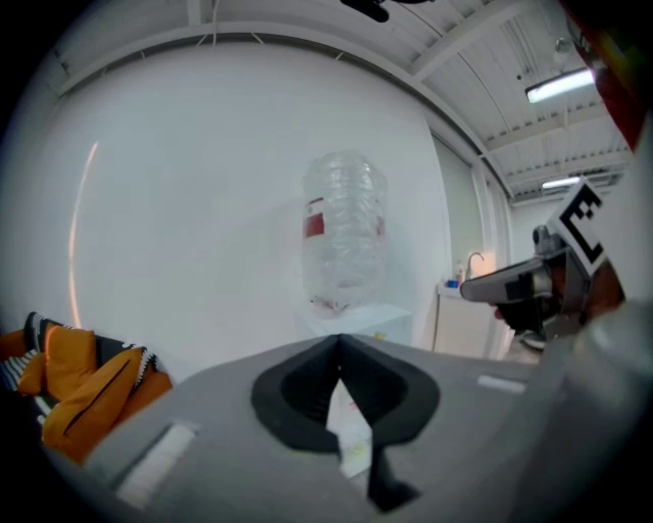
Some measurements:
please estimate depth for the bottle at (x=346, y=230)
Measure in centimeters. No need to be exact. 41
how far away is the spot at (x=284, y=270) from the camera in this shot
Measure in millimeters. 630
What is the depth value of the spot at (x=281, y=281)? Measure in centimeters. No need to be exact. 62
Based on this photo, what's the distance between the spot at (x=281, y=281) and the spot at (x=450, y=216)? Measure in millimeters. 1592
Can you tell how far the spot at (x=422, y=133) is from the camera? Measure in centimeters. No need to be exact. 107
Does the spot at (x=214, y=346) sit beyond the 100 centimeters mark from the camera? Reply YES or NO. NO.
